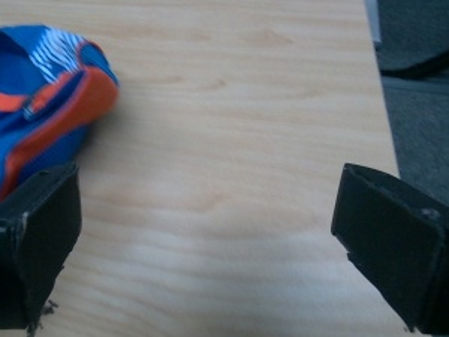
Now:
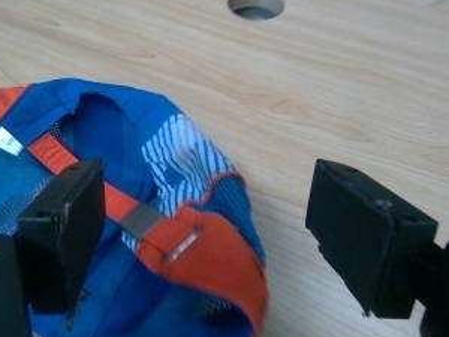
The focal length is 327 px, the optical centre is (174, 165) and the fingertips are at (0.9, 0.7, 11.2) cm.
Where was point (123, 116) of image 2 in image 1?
[20, 54]
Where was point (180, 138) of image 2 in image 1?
[54, 37]
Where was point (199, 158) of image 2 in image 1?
[67, 42]
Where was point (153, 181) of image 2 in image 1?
[44, 80]
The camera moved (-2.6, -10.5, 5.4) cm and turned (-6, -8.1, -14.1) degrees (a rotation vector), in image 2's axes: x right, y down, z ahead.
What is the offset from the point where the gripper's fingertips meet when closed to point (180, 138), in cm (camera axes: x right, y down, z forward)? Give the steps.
In image 1: (54, 37)
Lens distortion: small
With the camera's turn undone = (54, 37) rotated by (6, 8.1, 14.1) degrees = (138, -19)
Disparity in y = -19 - 138 = -157 px
Pixels from centre = -19 - 165 = -184 px
Depth = (focal length * move down - pixels from centre * move ahead) / disparity = (327 * (-10.5) - (-184) * 5.4) / (-157) = (-3433.5 - (-993.6)) / (-157) = -2439.9 / (-157) = 15.5 cm
Right of the camera = (x - centre x) * depth / focal length = (180 - 174) * 15.5 / 327 = 0.3 cm
Down from the camera = (y - centre y) * depth / focal length = (138 - 165) * 15.5 / 327 = -1.3 cm
From the fingertips = (right, down, depth) - fingertips = (0.3, -1.3, 15.5) - (0.9, 0.7, 11.2) = (-0.6, -2.0, 4.3) cm
Is that point where the fingertips would close? no
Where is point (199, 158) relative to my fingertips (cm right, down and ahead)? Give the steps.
In image 1: (67, 42)
Lens distortion: small
With the camera's turn undone = (67, 42) rotated by (6, 8.1, 14.1) degrees = (149, -12)
Disparity in y = -12 - 158 = -170 px
Pixels from centre = -12 - 165 = -177 px
Depth = (focal length * move down - pixels from centre * move ahead) / disparity = (327 * (-10.5) - (-177) * 5.4) / (-170) = (-3433.5 - (-955.8)) / (-170) = -2477.7 / (-170) = 14.6 cm
Right of the camera = (x - centre x) * depth / focal length = (199 - 174) * 14.6 / 327 = 1.1 cm
Down from the camera = (y - centre y) * depth / focal length = (158 - 165) * 14.6 / 327 = -0.3 cm
From the fingertips = (right, down, depth) - fingertips = (1.1, -0.3, 14.6) - (0.9, 0.7, 11.2) = (0.2, -1.0, 3.4) cm
Is that point where the fingertips would close? no
